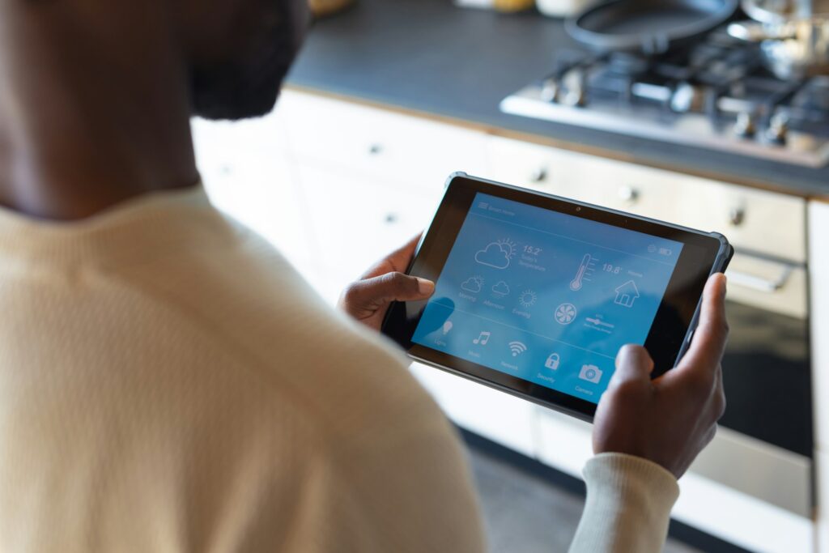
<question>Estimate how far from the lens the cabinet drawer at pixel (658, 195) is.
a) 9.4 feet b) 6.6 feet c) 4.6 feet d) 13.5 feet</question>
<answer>b) 6.6 feet</answer>
